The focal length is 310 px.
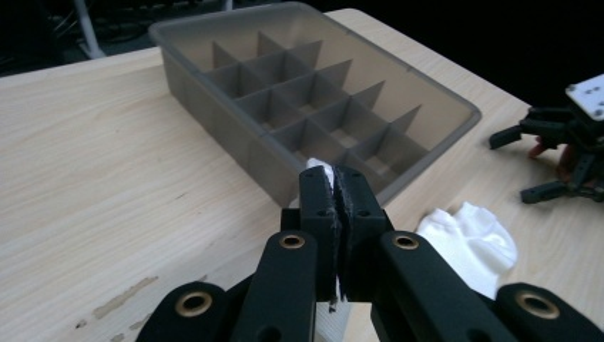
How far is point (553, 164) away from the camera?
0.439 metres

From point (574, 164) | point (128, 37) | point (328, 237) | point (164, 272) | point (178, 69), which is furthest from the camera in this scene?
point (128, 37)

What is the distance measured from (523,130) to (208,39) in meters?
0.431

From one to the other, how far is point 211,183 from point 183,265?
8.7 cm

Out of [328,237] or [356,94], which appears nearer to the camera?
[328,237]

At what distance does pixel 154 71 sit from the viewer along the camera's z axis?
16.08 inches

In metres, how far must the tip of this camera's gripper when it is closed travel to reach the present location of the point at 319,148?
0.218

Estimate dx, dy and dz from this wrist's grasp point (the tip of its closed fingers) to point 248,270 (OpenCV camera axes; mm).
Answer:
(-54, 74, 142)

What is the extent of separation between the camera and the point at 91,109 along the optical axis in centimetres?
34.2

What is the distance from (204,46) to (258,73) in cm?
7.4

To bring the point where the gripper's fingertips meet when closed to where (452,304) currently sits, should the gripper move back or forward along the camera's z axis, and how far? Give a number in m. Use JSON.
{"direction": "back", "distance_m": 0.062}

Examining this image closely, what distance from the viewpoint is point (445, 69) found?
57.8 centimetres

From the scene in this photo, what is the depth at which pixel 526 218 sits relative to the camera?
0.357 metres

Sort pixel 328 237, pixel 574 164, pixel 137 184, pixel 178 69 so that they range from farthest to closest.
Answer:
pixel 574 164 → pixel 178 69 → pixel 137 184 → pixel 328 237

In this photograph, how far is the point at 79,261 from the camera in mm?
235

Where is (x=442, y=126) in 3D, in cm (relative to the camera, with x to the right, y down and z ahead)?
(17.0, -5.5, 37.4)

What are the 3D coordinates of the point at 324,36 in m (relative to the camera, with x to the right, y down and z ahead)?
(0.032, -0.196, 0.448)

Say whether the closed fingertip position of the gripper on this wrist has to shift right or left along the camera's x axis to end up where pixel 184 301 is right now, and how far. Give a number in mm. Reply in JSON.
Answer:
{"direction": "left", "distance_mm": 31}

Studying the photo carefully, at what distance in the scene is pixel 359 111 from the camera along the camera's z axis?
36.6cm

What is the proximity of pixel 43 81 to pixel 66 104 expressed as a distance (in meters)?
0.054

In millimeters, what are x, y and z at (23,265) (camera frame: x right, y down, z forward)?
(-205, 70, 226)

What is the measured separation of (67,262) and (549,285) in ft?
1.403

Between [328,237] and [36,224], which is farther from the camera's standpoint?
[36,224]

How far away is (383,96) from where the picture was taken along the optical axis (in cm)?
41.7

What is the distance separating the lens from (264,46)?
1.439 ft

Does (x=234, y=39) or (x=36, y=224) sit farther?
(x=234, y=39)

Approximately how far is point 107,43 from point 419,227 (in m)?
1.951
